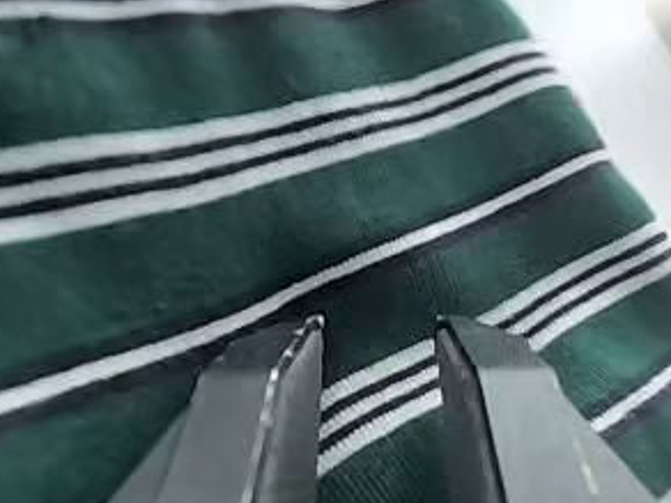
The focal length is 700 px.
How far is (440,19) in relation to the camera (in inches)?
6.23

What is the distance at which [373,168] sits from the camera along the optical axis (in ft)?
0.420

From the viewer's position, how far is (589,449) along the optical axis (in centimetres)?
6.6

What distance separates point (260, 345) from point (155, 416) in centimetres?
1.8

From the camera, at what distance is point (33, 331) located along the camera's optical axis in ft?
0.287

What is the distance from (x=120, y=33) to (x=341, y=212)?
0.043m

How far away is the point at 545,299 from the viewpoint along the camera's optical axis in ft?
0.451

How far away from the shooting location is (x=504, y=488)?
61 mm

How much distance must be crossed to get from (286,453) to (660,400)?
0.335ft

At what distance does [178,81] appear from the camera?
0.113 m

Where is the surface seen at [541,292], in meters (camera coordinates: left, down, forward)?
(-0.041, 0.008, 0.138)

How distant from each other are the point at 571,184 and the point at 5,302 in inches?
4.56

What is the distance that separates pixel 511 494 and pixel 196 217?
0.063 meters

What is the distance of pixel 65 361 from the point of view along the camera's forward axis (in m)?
0.088

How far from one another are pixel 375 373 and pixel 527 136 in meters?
0.072

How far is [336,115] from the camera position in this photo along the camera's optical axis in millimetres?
129

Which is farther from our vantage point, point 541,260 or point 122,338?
point 541,260

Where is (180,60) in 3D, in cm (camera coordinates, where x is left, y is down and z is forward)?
(2.4, -3.0, 11.5)

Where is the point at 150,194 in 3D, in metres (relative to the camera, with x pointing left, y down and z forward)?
(0.026, -0.008, 0.102)
